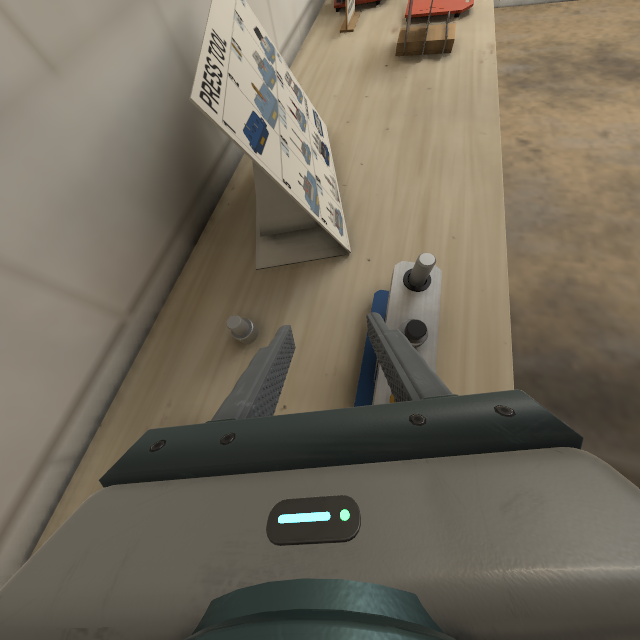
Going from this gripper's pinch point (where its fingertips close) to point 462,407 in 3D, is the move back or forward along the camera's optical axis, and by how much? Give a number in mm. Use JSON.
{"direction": "back", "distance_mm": 140}

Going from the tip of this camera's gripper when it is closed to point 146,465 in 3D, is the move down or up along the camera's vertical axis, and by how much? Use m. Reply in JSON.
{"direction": "down", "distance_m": 0.033}

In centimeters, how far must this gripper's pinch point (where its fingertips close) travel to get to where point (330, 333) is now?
17.9

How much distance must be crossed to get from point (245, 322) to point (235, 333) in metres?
0.028

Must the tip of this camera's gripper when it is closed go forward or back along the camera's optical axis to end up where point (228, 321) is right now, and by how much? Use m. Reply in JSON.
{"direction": "forward", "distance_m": 0.147}

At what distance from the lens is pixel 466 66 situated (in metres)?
0.631

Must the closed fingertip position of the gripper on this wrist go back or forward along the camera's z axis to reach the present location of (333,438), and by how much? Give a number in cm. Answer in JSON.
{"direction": "back", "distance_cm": 14.3}

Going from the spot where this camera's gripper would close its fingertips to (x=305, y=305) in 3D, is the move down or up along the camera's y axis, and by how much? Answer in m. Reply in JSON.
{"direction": "up", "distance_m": 0.037}

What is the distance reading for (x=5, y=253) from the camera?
10.10 inches

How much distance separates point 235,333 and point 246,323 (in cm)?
2.7

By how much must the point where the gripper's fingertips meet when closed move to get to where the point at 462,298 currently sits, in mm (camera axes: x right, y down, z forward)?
(231, -47, 172)

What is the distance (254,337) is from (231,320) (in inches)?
2.12

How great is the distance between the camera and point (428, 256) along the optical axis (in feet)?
0.779

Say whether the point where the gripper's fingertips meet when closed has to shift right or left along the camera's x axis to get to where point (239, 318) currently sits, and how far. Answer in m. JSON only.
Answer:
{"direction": "left", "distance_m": 0.136}

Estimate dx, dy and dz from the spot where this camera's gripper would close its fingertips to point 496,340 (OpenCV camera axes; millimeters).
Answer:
(263, 21, 140)

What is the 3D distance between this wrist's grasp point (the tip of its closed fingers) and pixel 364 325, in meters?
0.188

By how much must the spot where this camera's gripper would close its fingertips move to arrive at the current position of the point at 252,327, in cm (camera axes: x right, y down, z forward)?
(-12.3, 0.2, 17.2)

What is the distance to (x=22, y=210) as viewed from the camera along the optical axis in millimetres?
263

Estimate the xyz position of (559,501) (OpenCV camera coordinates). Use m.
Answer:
(0.044, 0.034, 0.042)

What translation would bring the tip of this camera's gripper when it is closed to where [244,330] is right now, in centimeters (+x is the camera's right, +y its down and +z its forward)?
(-13.3, 0.7, 16.1)
